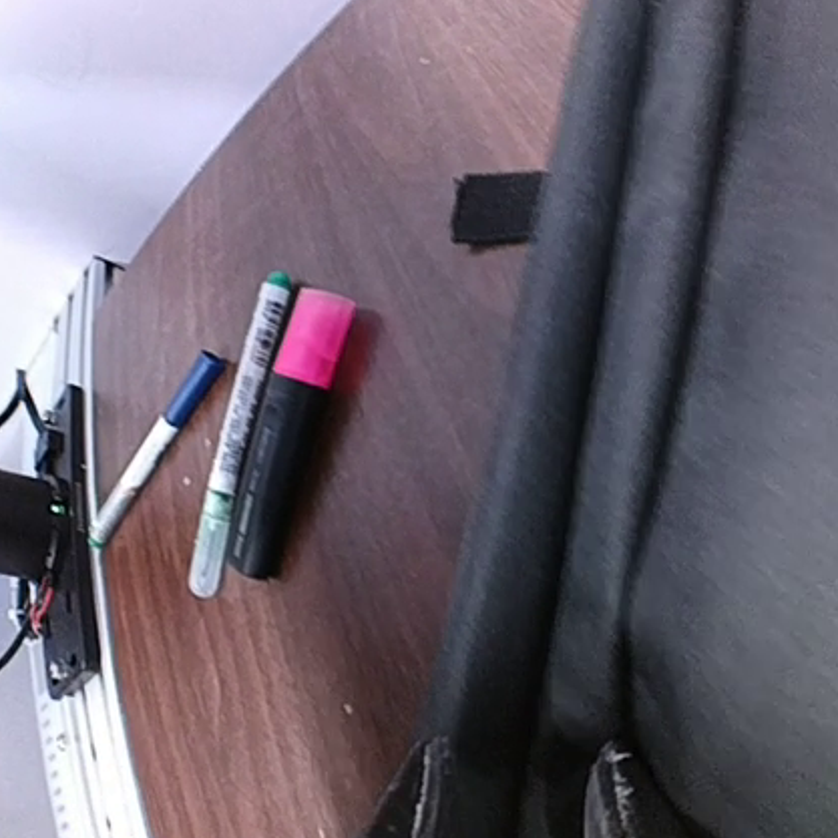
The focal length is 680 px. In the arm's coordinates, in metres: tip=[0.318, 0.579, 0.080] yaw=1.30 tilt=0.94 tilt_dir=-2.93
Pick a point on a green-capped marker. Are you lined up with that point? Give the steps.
Green-capped marker: pixel (236, 439)
Going straight down, the gripper lands at: (611, 746)
Offset right in the image ≈ -0.166 m
Offset up in the image ≈ 0.101 m
Image right, in the arm's axes = (cos(yaw), sin(yaw)) = (cos(1.30), sin(1.30)) = (0.267, 0.964)
Image up, in the arm's axes = (-sin(yaw), cos(yaw)) = (-0.964, 0.267)
Move = offset right × image right + offset up × image up = -0.166 × (0.267, 0.964) + 0.101 × (-0.964, 0.267) = (-0.142, -0.133) m
Goal = tip + move = (0.318, 0.579) + (-0.142, -0.133) = (0.176, 0.446) m
Distance to move = √((-0.142)² + (-0.133)²) = 0.195 m
Lined up (within 0.02 m)? 0.195 ≥ 0.02, so no
